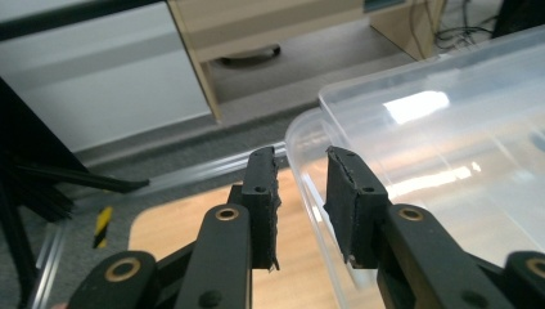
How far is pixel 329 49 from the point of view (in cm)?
176.1

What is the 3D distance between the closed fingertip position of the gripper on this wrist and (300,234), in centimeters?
22.4

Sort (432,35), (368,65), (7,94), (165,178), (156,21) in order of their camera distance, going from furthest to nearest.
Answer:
(368,65)
(432,35)
(165,178)
(156,21)
(7,94)

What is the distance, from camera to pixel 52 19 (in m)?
0.705

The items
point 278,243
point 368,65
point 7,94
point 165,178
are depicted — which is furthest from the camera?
point 368,65

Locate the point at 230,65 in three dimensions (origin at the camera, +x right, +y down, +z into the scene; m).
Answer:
(-0.276, -0.577, 1.816)

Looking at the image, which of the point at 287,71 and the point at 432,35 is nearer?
the point at 432,35

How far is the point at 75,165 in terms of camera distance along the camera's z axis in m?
1.119

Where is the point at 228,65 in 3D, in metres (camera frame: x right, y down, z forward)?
(-0.293, -0.579, 1.820)

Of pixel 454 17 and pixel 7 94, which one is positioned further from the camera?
pixel 454 17

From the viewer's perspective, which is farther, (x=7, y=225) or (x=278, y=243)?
(x=7, y=225)

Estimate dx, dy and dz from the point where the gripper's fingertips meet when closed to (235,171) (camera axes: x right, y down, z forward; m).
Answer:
(-0.169, 0.070, 1.086)

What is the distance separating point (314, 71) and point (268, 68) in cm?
28.9

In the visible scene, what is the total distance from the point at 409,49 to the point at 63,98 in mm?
1714

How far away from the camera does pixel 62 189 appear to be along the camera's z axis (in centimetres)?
125.1

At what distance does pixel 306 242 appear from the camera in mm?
312

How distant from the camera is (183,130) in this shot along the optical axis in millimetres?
1399

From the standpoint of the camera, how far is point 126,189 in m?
1.171

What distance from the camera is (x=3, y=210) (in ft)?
3.069

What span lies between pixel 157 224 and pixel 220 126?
3.565ft

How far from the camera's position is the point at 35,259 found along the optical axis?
1.041 meters

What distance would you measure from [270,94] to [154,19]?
2.223ft

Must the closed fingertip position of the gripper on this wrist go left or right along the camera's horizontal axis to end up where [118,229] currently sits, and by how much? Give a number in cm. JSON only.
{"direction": "left", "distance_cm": 60.6}

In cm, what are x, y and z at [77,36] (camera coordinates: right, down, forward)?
(-71.6, -42.9, 101.4)

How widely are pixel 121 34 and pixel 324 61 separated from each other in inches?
42.97

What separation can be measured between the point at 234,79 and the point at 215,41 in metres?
0.511

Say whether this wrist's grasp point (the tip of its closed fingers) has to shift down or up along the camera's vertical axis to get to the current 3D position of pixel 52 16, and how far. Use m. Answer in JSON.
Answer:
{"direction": "up", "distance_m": 0.355}
